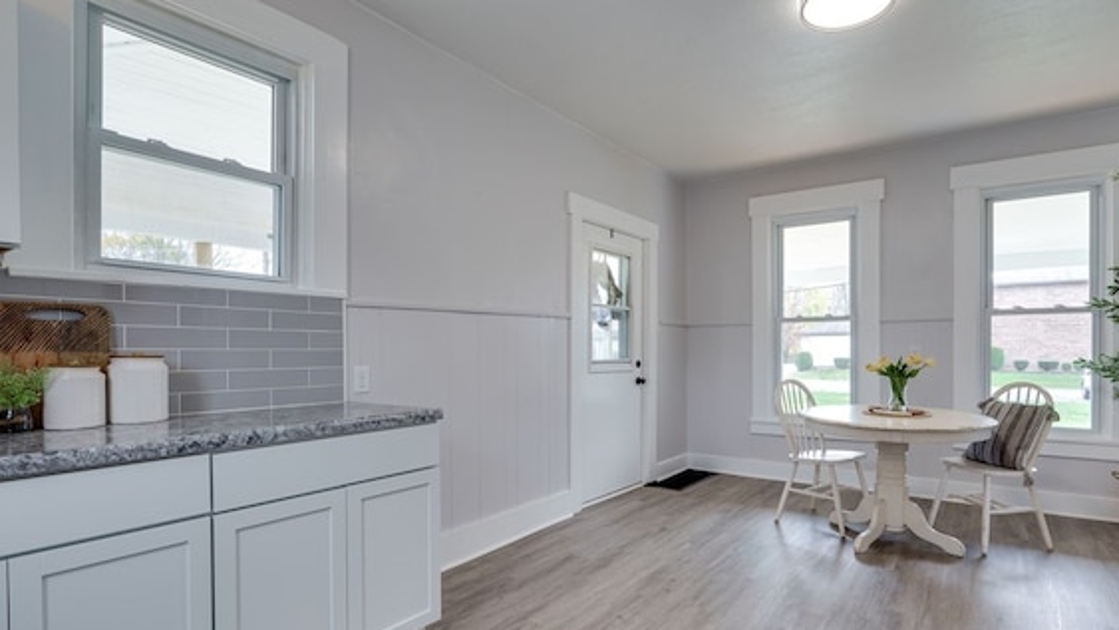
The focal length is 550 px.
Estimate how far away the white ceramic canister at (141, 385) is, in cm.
167.7
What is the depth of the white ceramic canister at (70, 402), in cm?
154.8
